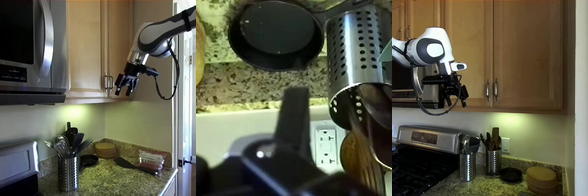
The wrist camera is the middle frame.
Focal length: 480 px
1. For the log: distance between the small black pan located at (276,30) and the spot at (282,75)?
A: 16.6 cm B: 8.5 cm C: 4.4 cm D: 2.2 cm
B
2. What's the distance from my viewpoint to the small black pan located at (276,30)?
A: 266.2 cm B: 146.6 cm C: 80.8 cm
C
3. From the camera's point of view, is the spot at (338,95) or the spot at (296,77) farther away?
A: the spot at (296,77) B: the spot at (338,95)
A
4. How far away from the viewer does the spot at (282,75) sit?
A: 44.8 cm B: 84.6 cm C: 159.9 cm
B
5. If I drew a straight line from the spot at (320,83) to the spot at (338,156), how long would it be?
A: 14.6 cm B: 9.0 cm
A
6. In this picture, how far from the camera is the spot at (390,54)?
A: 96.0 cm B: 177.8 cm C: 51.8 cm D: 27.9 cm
C
